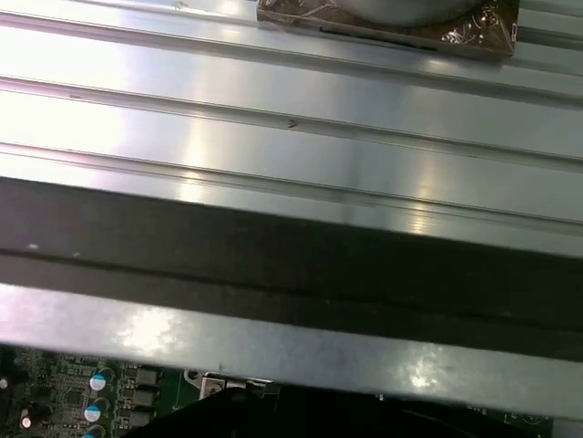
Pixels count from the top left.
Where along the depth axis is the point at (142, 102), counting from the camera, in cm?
21.8 centimeters
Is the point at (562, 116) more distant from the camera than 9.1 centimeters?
Yes
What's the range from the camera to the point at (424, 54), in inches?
8.8 inches
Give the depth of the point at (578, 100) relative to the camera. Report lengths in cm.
22.5 centimeters
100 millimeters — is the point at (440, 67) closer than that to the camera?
No
